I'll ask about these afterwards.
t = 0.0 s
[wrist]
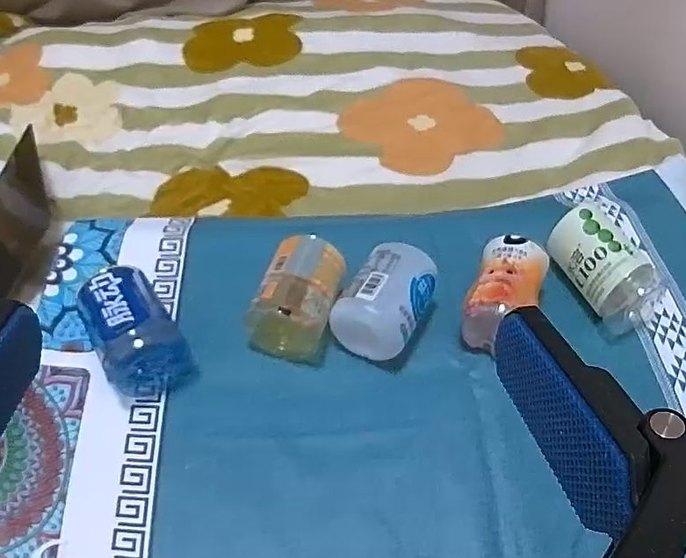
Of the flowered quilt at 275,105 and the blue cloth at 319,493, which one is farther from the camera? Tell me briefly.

The flowered quilt, I'd say.

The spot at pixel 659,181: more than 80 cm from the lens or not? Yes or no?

No.

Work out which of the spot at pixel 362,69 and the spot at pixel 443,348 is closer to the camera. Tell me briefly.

The closer one is the spot at pixel 443,348.

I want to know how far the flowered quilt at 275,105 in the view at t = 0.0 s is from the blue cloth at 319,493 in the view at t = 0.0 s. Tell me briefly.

Estimated: 75.0 cm.

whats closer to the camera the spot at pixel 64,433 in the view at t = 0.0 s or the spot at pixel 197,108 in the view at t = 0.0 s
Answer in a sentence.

It looks like the spot at pixel 64,433 in the view at t = 0.0 s is nearer.

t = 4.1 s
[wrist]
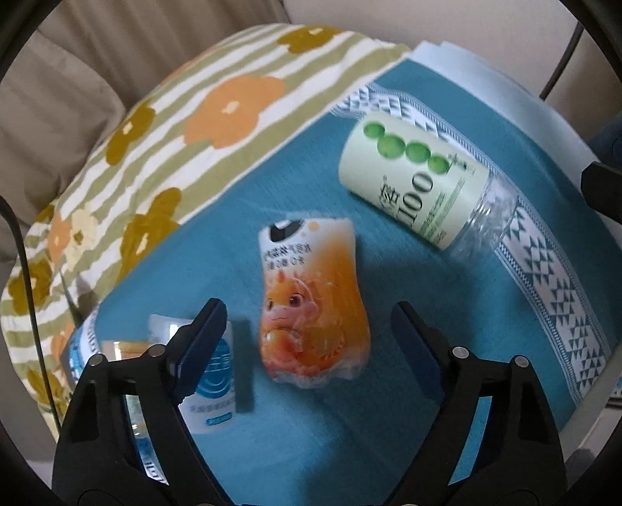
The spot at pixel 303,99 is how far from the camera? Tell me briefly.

The spot at pixel 303,99 sits about 47.1 cm away.

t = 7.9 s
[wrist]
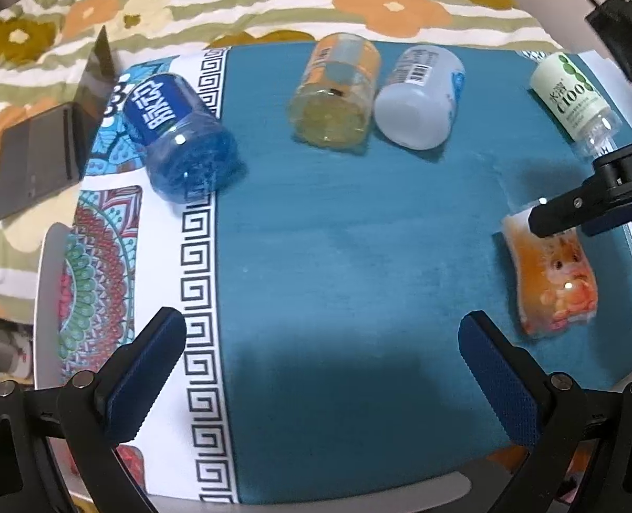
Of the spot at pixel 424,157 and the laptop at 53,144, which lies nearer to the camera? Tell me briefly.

The spot at pixel 424,157 is nearer the lens.

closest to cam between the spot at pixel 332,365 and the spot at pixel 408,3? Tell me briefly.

Closer: the spot at pixel 332,365

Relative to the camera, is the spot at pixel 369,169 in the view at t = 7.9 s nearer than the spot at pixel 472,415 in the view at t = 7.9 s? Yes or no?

No.

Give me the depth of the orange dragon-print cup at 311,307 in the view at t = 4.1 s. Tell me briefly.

Its depth is about 10.3 cm.

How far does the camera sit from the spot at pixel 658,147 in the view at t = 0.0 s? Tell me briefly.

I'd estimate 80.3 cm.

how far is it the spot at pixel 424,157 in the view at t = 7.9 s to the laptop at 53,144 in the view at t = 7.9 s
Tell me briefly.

About 67.1 cm.

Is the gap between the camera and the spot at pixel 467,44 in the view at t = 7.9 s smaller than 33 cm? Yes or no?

No.

